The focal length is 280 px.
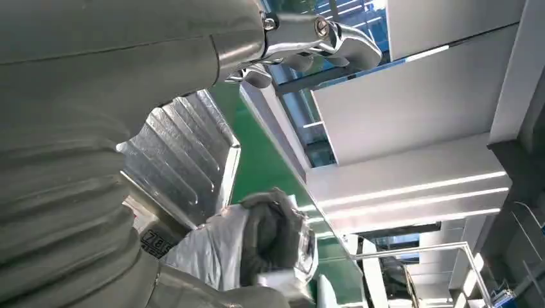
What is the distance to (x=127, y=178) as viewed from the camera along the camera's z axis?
0.903ft
